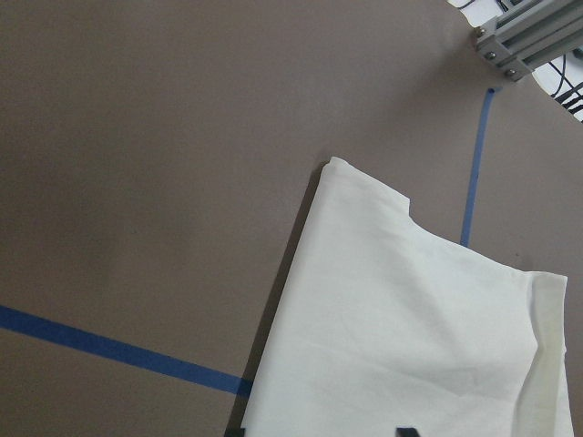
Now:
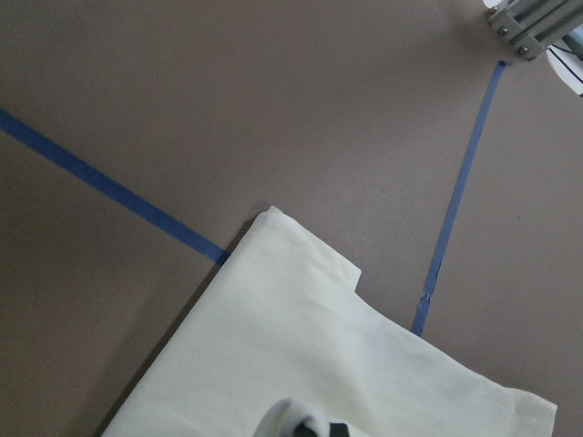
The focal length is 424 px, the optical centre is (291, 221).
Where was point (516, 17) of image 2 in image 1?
[504, 43]
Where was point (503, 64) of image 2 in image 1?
[492, 91]
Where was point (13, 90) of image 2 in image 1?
[11, 279]
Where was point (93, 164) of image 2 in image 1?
[117, 339]
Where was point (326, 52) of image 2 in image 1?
[327, 127]
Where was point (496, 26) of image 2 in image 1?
[483, 51]
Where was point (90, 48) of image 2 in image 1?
[84, 199]
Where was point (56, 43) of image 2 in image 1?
[44, 204]
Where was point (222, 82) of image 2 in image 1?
[230, 197]
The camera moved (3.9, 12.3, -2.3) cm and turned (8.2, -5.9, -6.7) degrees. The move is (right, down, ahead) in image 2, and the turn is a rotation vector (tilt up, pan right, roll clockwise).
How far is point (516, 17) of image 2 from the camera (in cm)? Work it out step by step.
Same point in image 1: (504, 43)
Lens distortion: small
Without the rotation = (504, 43) rotated by (-8.2, 5.9, 6.7) degrees = (567, 131)
Disparity in y = 131 - 17 = 114 px
Pixels from centre = 131 - 221 = -90 px
Depth = (focal length × move down - pixels from centre × move ahead) / disparity = (424 × 12.3 - (-90) × (-2.3)) / 114 = (5215.2 - 207) / 114 = 5008.2 / 114 = 43.9 cm
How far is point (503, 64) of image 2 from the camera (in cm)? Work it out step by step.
Same point in image 1: (492, 91)
Lens distortion: small
Without the rotation = (492, 91) rotated by (-8.2, 5.9, 6.7) degrees = (552, 177)
Disparity in y = 177 - 64 = 113 px
Pixels from centre = 177 - 221 = -44 px
Depth = (focal length × move down - pixels from centre × move ahead) / disparity = (424 × 12.3 - (-44) × (-2.3)) / 113 = (5215.2 - 101.2) / 113 = 5114 / 113 = 45.3 cm
